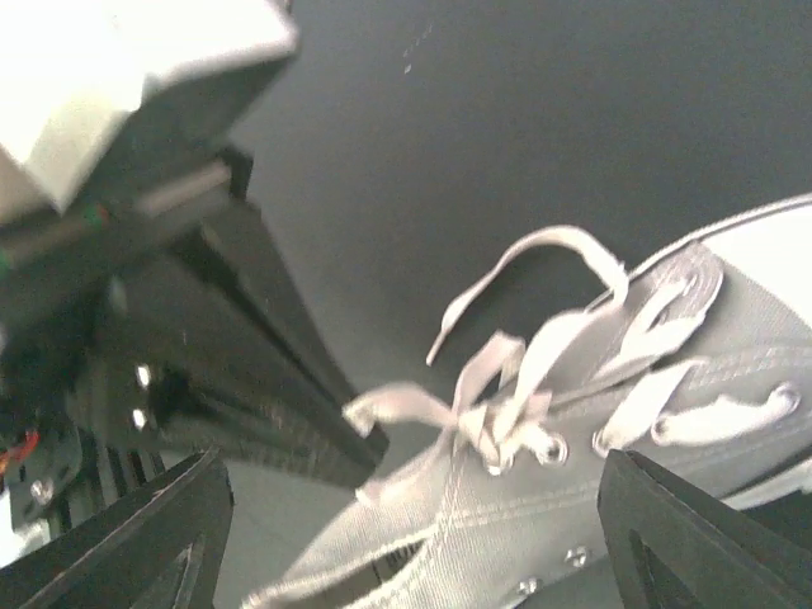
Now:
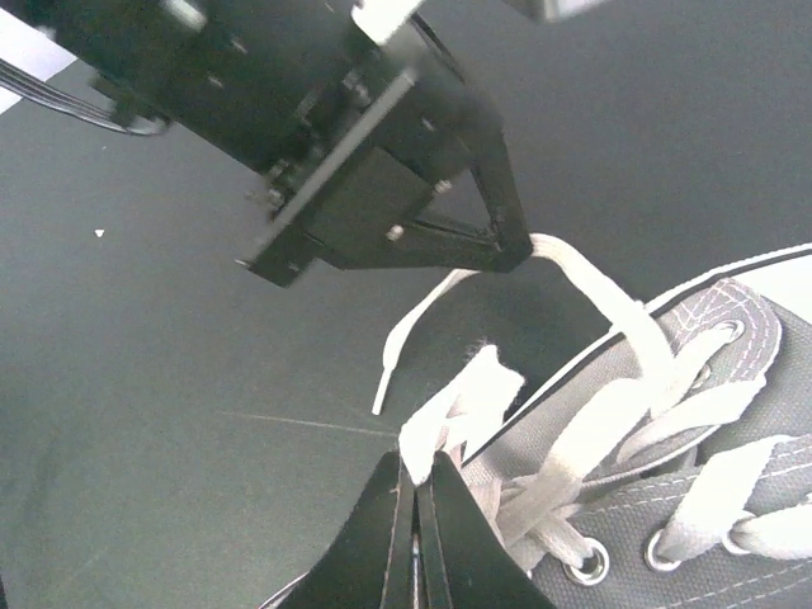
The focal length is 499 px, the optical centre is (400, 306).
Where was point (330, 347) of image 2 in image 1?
[394, 322]
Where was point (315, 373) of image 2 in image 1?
[383, 343]
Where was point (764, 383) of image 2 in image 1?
[703, 318]
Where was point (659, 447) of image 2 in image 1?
[613, 372]
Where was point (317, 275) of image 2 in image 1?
[382, 266]
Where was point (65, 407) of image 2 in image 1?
hidden
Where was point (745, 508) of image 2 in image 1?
[666, 411]
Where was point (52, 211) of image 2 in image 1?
hidden
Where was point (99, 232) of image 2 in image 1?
hidden
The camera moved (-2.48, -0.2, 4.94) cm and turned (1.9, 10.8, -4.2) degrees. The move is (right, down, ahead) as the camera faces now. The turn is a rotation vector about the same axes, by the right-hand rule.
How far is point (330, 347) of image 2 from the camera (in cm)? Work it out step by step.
Match in image 1: (394, 322)
Lens distortion: small
Without the rotation = (394, 322) rotated by (-1.9, -10.8, 4.2) degrees = (297, 335)
Parallax in x = 297 - 330 = -33 px
Pixels from centre = 297 - 400 = -103 px
Depth = (focal length * move right - pixels from centre * move ahead) / parallax = (499 * (-2.48) - (-103) * 4.94) / (-33) = (-1237.52 - (-508.82)) / (-33) = -728.7 / (-33) = 22.1 cm
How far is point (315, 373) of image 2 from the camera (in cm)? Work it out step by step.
Match in image 1: (383, 343)
Lens distortion: small
Without the rotation = (383, 343) rotated by (-1.9, -10.8, 4.2) degrees = (284, 356)
Parallax in x = 284 - 315 = -31 px
Pixels from centre = 284 - 400 = -116 px
Depth = (focal length * move right - pixels from centre * move ahead) / parallax = (499 * (-2.48) - (-116) * 4.94) / (-31) = (-1237.52 - (-573.04)) / (-31) = -664.48 / (-31) = 21.4 cm
